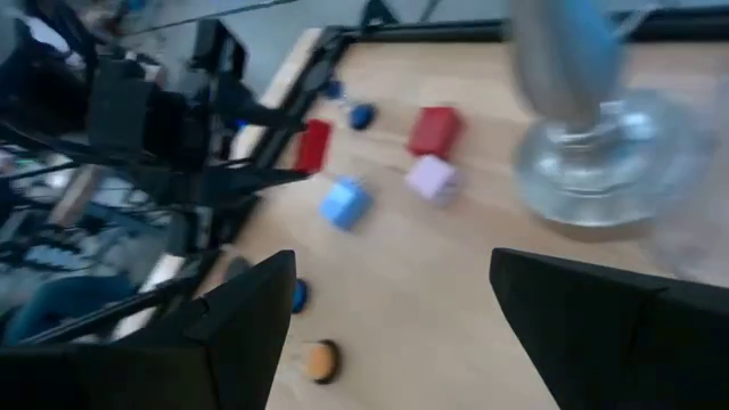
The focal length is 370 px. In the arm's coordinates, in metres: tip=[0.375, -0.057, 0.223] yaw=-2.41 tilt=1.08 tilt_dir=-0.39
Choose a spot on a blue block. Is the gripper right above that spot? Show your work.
Blue block: pixel (347, 201)
Where the gripper would land: (581, 364)
Gap right in the image ≈ -0.197 m
Gap up in the image ≈ 0.198 m
Image right, in the arm's axes = (cos(yaw), sin(yaw)) = (cos(-2.41), sin(-2.41)) = (-0.744, -0.668)
Image up, in the arm's axes = (-sin(yaw), cos(yaw)) = (0.668, -0.744)
Move = gap right × image right + gap up × image up = -0.197 × (-0.744, -0.668) + 0.198 × (0.668, -0.744) = (0.279, -0.016) m
New position = tip + move = (0.375, -0.057) + (0.279, -0.016) = (0.654, -0.073) m
Length of the move = √(0.279² + (-0.016)²) = 0.279 m
Lined up (within 0.02 m)? 0.279 ≥ 0.02, so no
